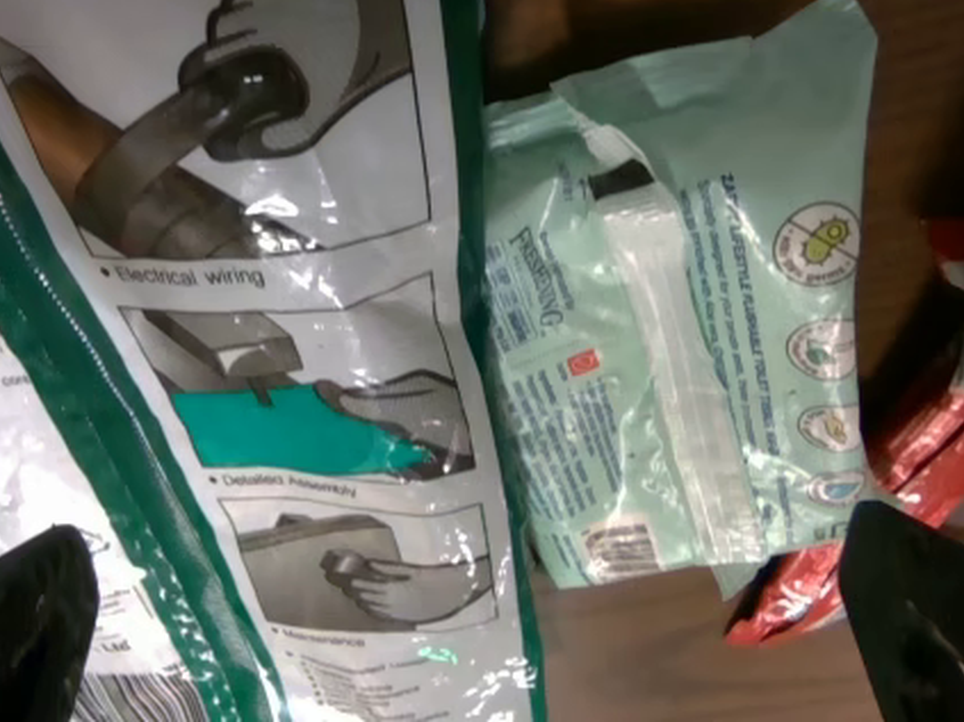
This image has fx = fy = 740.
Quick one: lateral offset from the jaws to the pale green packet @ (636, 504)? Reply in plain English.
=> The TCP must translate sideways to align with the pale green packet @ (636, 504), by 3.8 cm right.
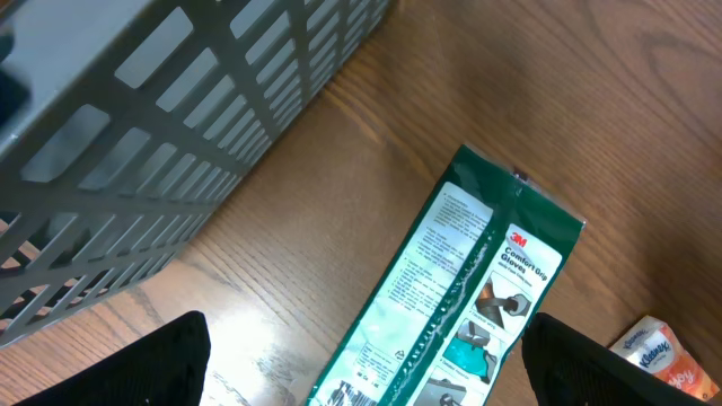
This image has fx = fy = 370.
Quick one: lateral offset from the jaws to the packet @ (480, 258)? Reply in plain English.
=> The TCP must translate sideways to align with the packet @ (480, 258), by 10.4 cm right.
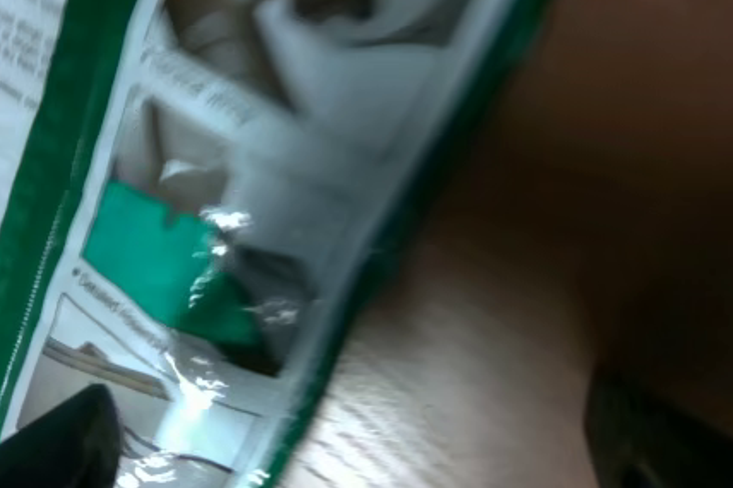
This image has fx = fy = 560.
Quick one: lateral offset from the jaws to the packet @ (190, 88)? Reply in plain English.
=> The TCP must translate sideways to align with the packet @ (190, 88), by 2.7 cm left.
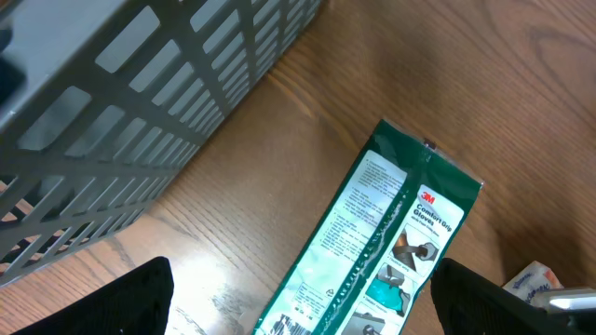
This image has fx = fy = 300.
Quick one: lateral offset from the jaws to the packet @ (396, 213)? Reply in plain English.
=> The TCP must translate sideways to align with the packet @ (396, 213), by 10.4 cm right.
